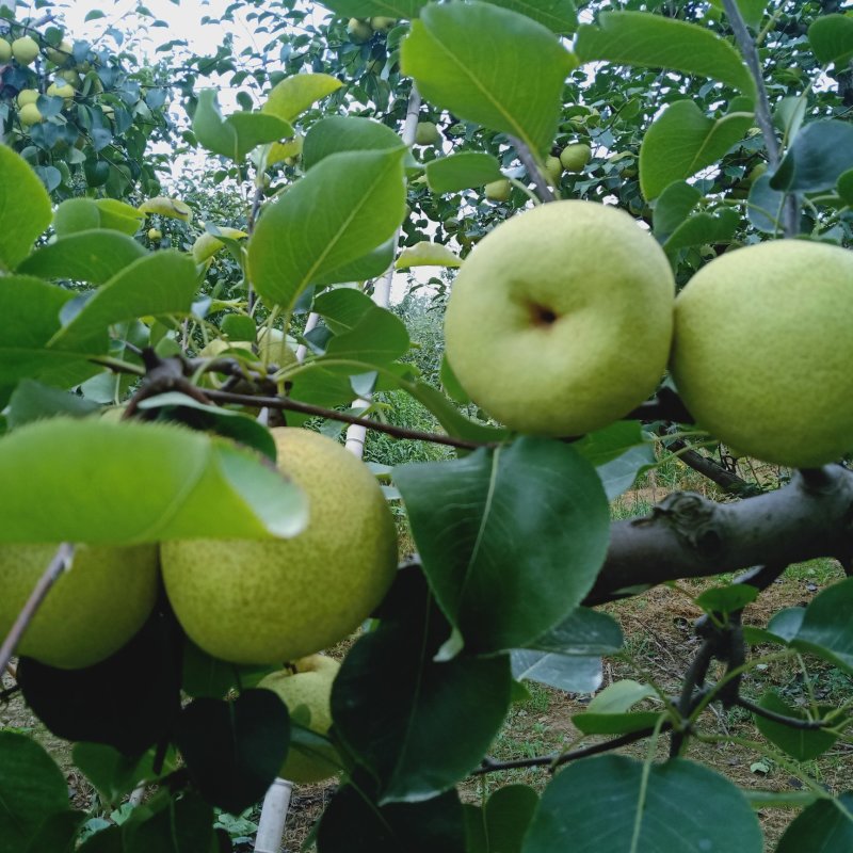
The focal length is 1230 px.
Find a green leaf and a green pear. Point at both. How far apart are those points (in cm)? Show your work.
Green leaf: at (417, 698), depth ≈ 44.7 cm
Green pear: at (293, 568), depth ≈ 41.7 cm
Gap in the image plane ≈ 6.6 cm
Depth gap = 44.7 − 41.7 = 3.0 cm
Straight-line distance = √(gap in the image plane² + depth gap²) = √(6.6² + 3.0²) = 7.2 cm
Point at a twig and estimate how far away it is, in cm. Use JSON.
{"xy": [345, 418], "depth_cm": 46.8}
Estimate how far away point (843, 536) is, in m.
0.509
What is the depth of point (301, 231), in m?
0.472
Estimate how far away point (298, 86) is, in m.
0.649
